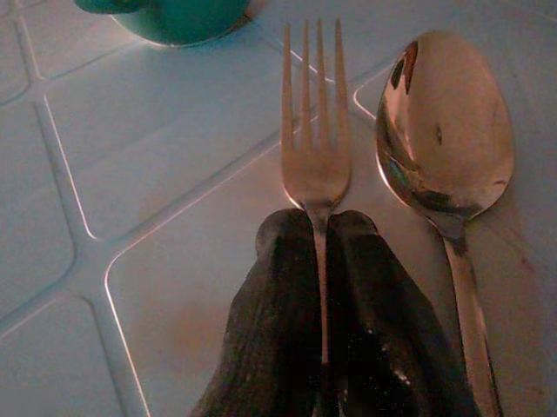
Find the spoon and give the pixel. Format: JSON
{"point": [444, 130]}

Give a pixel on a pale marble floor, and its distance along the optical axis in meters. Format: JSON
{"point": null, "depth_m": null}

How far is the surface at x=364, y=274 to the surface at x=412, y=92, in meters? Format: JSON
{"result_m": 0.065}

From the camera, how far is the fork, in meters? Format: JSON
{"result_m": 0.119}

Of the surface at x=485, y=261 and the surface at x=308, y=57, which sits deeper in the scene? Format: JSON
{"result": "surface at x=308, y=57"}

